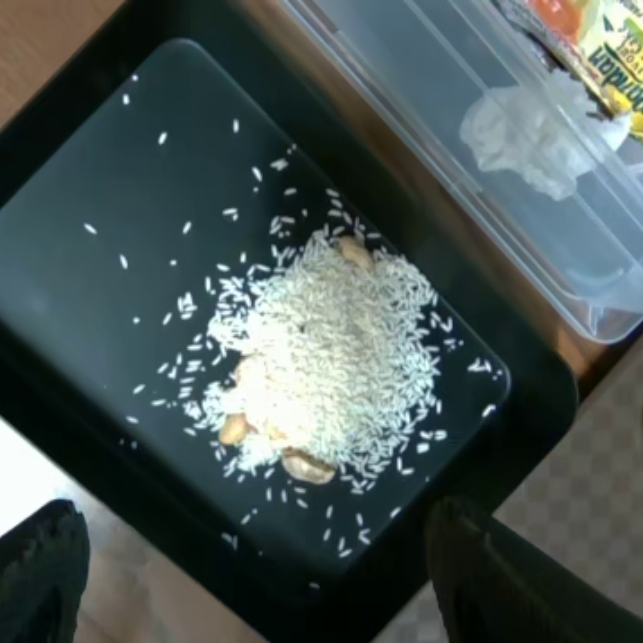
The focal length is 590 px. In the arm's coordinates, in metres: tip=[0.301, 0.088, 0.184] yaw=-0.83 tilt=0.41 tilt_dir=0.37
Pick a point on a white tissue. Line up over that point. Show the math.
White tissue: pixel (521, 142)
Spot straight below the gripper: (189, 362)
Gap right in the picture ≈ 0.132 m
Gap up in the picture ≈ 0.097 m
Picture right, in the arm's axes = (cos(yaw), sin(yaw)) = (cos(-0.83), sin(-0.83)) = (0.675, -0.738)
Picture up, in the arm's axes = (-sin(yaw), cos(yaw)) = (0.738, 0.675)
Move = gap right × picture right + gap up × picture up = 0.132 × (0.675, -0.738) + 0.097 × (0.738, 0.675) = (0.161, -0.032) m
New position = tip + move = (0.301, 0.088) + (0.161, -0.032) = (0.462, 0.056) m
Length of the move = √(0.161² + (-0.032)²) = 0.164 m
Lined up already (within 0.02 m)? 0.164 ≥ 0.02, so no
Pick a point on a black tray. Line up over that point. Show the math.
Black tray: pixel (9, 293)
Spot straight below the gripper: (189, 362)
Gap right in the picture ≈ -0.084 m
Gap up in the picture ≈ 0.033 m
Picture right, in the arm's axes = (cos(yaw), sin(yaw)) = (cos(-0.83), sin(-0.83)) = (0.675, -0.738)
Picture up, in the arm's axes = (-sin(yaw), cos(yaw)) = (0.738, 0.675)
Move = gap right × picture right + gap up × picture up = -0.084 × (0.675, -0.738) + 0.033 × (0.738, 0.675) = (-0.032, 0.084) m
New position = tip + move = (0.301, 0.088) + (-0.032, 0.084) = (0.269, 0.172) m
Length of the move = √((-0.032)² + 0.084²) = 0.090 m
Lined up already (within 0.02 m)? 0.090 ≥ 0.02, so no
